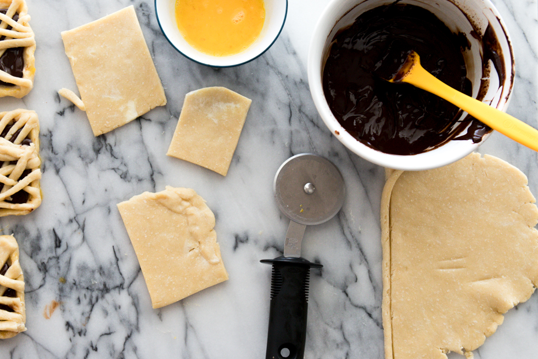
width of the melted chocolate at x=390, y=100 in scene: 5.5 inches
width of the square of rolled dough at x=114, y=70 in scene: 3.2 inches
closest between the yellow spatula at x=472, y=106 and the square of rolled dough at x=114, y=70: The yellow spatula
